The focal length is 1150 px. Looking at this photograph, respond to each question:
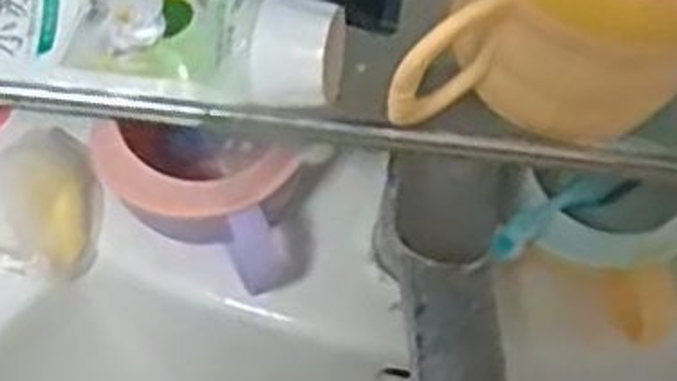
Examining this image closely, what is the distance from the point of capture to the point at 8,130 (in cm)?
56.9

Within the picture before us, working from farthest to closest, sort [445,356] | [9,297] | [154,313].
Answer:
1. [154,313]
2. [9,297]
3. [445,356]

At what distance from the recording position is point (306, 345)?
0.619 meters

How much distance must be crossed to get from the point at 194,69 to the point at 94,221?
21.9cm

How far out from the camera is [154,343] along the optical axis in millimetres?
596

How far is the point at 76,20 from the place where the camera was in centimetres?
35.0

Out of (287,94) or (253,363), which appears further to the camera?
(253,363)

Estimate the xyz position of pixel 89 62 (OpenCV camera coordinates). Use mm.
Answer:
(-76, -39, 348)

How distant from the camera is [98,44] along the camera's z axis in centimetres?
34.9

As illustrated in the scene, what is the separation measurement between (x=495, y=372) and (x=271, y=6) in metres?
0.190

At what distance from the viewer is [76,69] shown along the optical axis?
349 millimetres

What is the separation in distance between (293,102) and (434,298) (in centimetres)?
15.4

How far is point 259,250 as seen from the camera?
0.502 m

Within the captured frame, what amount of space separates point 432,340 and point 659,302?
9.9cm

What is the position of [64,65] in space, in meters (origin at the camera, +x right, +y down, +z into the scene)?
(-0.084, -0.038, 0.350)

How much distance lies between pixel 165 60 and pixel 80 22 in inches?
1.14

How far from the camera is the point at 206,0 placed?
0.339 m

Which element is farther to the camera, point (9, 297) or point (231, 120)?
point (9, 297)

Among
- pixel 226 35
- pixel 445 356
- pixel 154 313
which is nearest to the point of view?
pixel 226 35

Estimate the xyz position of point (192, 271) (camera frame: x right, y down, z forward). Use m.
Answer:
(-0.070, 0.039, 0.548)

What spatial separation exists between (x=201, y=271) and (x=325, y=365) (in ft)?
0.360

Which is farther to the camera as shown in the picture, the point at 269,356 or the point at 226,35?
the point at 269,356

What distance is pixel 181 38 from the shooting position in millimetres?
348
